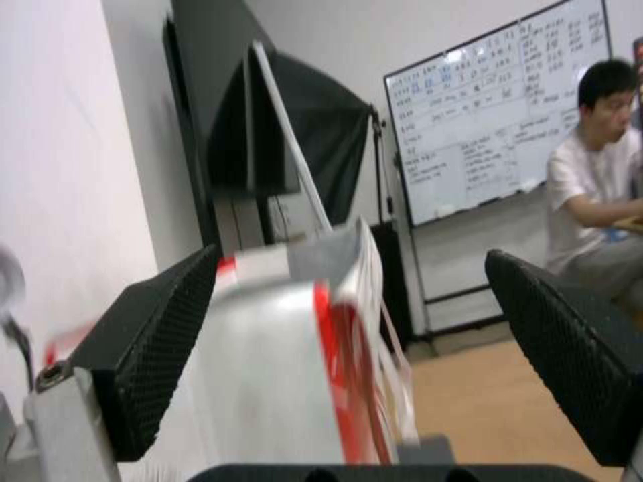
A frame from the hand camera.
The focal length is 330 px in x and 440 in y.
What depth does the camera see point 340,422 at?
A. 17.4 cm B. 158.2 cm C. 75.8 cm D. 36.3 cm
A.
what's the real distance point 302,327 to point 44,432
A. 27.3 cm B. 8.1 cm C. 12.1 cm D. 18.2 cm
C.
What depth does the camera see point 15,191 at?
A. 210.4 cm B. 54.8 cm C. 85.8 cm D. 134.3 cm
C.
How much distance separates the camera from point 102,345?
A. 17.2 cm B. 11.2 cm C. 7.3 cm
C.
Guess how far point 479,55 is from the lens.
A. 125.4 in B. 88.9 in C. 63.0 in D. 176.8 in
B.
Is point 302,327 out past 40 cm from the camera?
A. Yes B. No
B.
